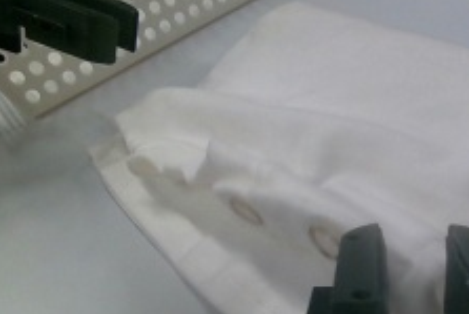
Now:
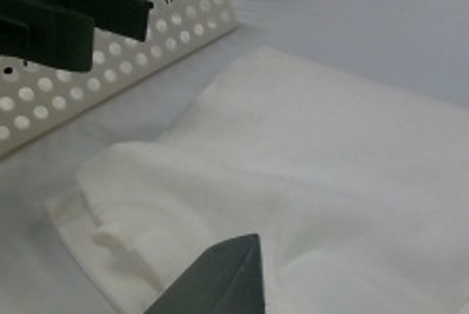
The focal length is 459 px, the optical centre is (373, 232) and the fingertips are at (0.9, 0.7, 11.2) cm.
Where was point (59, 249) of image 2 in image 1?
[102, 189]
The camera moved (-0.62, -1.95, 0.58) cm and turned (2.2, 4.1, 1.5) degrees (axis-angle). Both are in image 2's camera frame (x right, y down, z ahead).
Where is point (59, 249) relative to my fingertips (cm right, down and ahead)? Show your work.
In image 1: (102, 189)
Lens distortion: small
With the camera's turn undone = (102, 189) rotated by (-2.2, -4.1, -1.5) degrees = (56, 213)
Shift in y = 213 - 249 = -36 px
Pixels from centre = 213 - 232 = -19 px
Depth = (focal length · move down - pixels from centre · move ahead) / shift = (459 · (-1.95) - (-19) · 0.58) / (-36) = (-895.05 - (-11.02)) / (-36) = -884.03 / (-36) = 24.6 cm
Right of the camera ≈ -17.0 cm
Down from the camera ≈ 0.9 cm
Offset = (right, down, depth) - fingertips = (-17.0, 0.9, 24.6) - (0.9, 0.7, 11.2) = (-17.9, 0.2, 13.4) cm
If I closed now, would that point be between the fingertips? no
